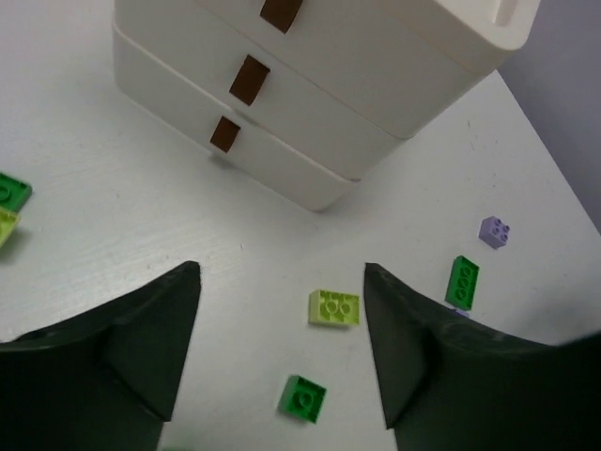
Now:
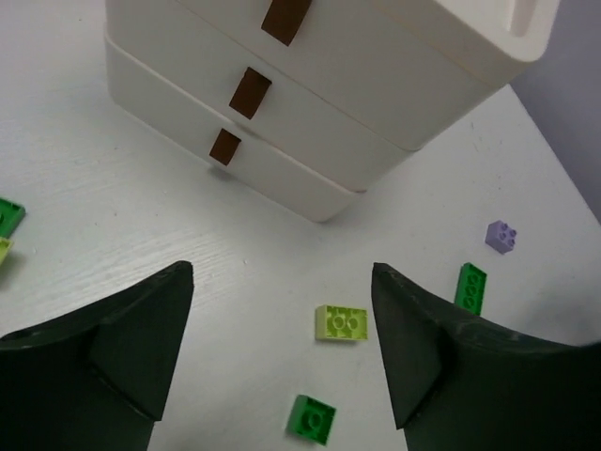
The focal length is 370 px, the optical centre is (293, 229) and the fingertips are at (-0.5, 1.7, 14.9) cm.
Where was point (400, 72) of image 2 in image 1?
[392, 61]
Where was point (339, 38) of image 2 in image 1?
[334, 26]
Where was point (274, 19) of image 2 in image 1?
[272, 6]
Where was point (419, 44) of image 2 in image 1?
[410, 34]
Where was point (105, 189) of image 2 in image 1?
[109, 172]
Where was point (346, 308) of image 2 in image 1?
[339, 294]
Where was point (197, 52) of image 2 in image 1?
[199, 39]
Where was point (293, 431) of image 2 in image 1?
[285, 410]
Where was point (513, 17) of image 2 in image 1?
[498, 10]
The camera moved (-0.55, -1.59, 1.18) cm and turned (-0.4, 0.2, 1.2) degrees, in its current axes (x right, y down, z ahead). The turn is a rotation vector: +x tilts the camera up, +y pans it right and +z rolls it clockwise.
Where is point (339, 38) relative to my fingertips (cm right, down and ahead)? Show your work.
Match in image 1: (334, 26)
Lens distortion: small
Without the rotation = (334, 26) rotated by (0.4, -0.2, -1.2) degrees = (329, 22)
Disparity in y = 22 - 38 = -16 px
Pixels from centre = 22 - 229 = -207 px
Depth = (focal length * move down - pixels from centre * move ahead) / disparity = (370 * (-1.59) - (-207) * 1.18) / (-16) = (-588.3 - (-244.26)) / (-16) = -344.04 / (-16) = 21.5 cm
Right of the camera = (x - centre x) * depth / focal length = (339 - 293) * 21.5 / 370 = 2.7 cm
Down from the camera = (y - centre y) * depth / focal length = (38 - 229) * 21.5 / 370 = -11.1 cm
Offset = (right, down, depth) - fingertips = (2.7, -11.1, 21.5) - (-0.5, 1.7, 14.9) = (3.2, -12.8, 6.6) cm
If I closed now, would that point be between the fingertips? no
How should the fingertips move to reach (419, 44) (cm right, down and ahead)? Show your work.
Match in image 1: (410, 34)
Lens distortion: small
Without the rotation = (410, 34) rotated by (0.4, -0.2, -1.2) degrees = (405, 28)
Disparity in y = 28 - 44 = -16 px
Pixels from centre = 28 - 229 = -201 px
Depth = (focal length * move down - pixels from centre * move ahead) / disparity = (370 * (-1.59) - (-201) * 1.18) / (-16) = (-588.3 - (-237.18)) / (-16) = -351.12 / (-16) = 21.9 cm
Right of the camera = (x - centre x) * depth / focal length = (419 - 293) * 21.9 / 370 = 7.5 cm
Down from the camera = (y - centre y) * depth / focal length = (44 - 229) * 21.9 / 370 = -10.9 cm
Offset = (right, down, depth) - fingertips = (7.5, -10.9, 21.9) - (-0.5, 1.7, 14.9) = (8.0, -12.6, 7.0) cm
If I closed now, would that point be between the fingertips? no
